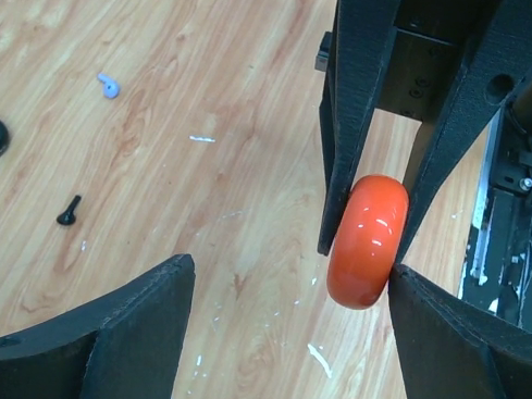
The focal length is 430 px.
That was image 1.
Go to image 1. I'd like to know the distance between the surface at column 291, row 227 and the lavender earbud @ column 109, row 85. approximately 24.7 cm
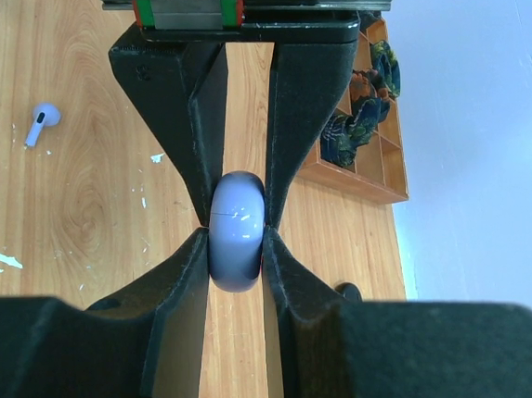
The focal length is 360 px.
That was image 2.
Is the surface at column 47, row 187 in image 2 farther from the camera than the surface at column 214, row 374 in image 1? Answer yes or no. no
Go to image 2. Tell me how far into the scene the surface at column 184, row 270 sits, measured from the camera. approximately 9.7 cm
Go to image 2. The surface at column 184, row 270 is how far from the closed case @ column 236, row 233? approximately 3.2 cm
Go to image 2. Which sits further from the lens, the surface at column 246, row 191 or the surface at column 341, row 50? the surface at column 246, row 191
